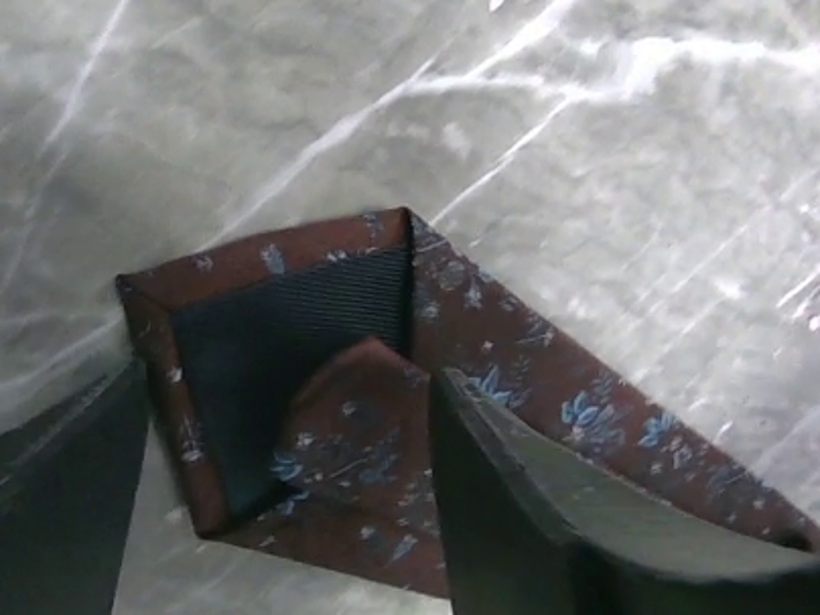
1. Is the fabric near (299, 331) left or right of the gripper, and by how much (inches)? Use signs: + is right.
0.1
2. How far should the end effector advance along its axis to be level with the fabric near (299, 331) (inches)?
0.4
